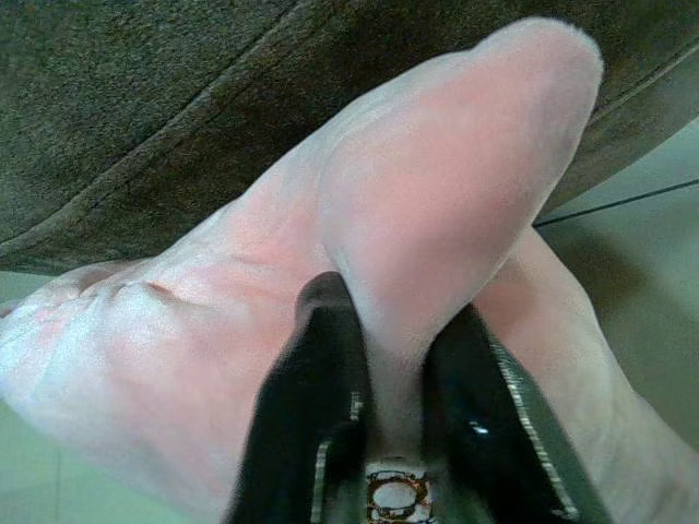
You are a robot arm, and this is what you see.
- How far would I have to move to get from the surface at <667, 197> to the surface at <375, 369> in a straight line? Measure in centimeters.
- The distance is about 35.4 centimeters.
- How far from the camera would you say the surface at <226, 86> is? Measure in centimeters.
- I'd say 13.7 centimeters.
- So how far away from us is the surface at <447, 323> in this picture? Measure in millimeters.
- About 68 millimeters.
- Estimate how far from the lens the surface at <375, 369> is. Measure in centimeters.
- I'd say 6.9 centimeters.
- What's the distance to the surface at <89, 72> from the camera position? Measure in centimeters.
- The camera is 12.9 centimeters from the surface at <89, 72>.
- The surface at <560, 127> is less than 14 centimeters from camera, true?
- Yes.
